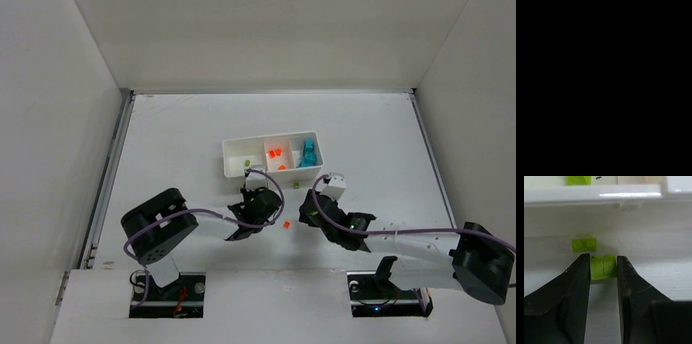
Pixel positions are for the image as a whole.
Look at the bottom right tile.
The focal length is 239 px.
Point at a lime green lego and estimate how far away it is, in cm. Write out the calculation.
Position in the image: (602, 267)
Endpoints: (602, 256), (604, 279)
Size in pixels = √((604 − 602)² + (279 − 256)²) = 23 px
True size ≈ 1.5 cm
Distance = focal length × true size / size in pixels = 239 × 1.5 / 23 = 15.6 cm
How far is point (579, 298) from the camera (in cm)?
9.3
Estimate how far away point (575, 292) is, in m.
0.089
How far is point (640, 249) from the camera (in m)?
0.161
